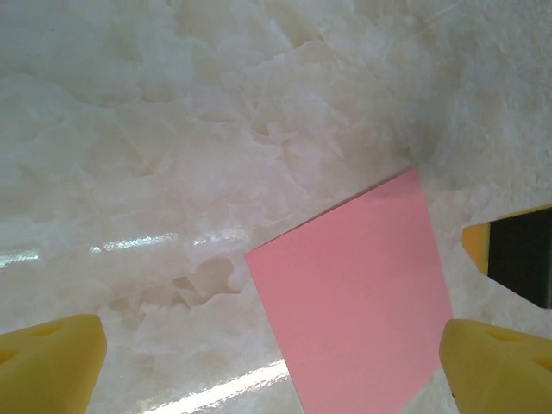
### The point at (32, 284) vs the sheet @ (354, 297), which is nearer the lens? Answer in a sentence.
The point at (32, 284) is closest.

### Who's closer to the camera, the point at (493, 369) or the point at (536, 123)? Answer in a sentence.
Pretty sure it's the point at (493, 369).

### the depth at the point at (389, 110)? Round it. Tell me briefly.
0.31 m from the camera.

